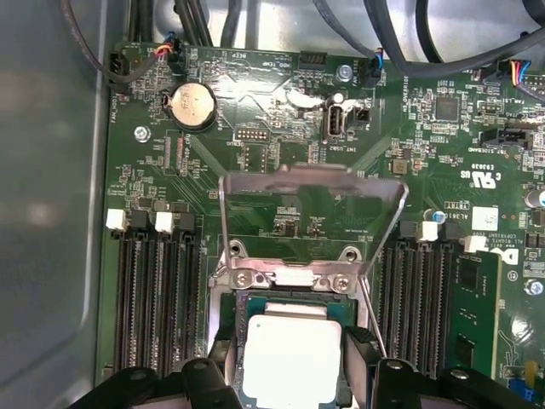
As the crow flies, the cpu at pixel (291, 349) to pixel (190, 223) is 2.8 inches.
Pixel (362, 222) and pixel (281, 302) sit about 2.2 inches from each other.
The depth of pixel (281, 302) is 6.2 inches.
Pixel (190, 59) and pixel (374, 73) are 3.4 inches apart.
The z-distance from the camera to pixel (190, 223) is 5.8 inches.
